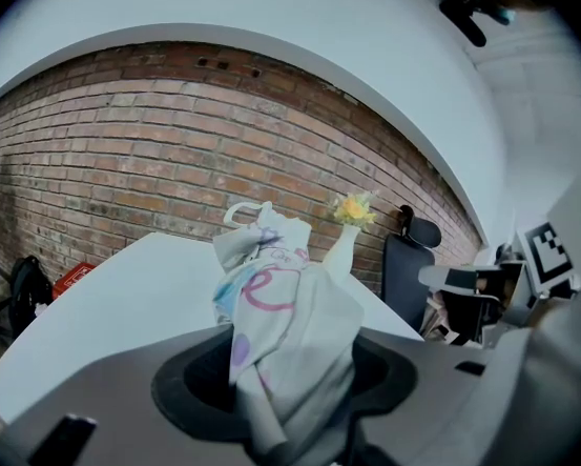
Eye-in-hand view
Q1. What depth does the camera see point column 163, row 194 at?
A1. roughly 44.8 centimeters

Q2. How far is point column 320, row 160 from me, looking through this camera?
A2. roughly 57.1 centimeters

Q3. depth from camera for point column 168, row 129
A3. roughly 40.0 centimeters

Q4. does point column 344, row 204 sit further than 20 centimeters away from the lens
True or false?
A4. true

